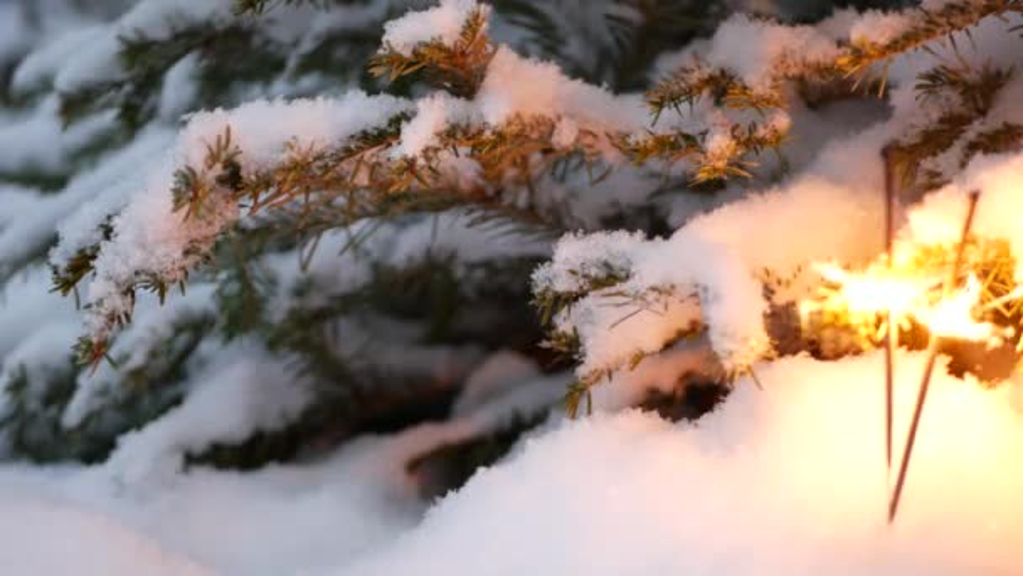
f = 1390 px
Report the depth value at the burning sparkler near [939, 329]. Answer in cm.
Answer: 53.5
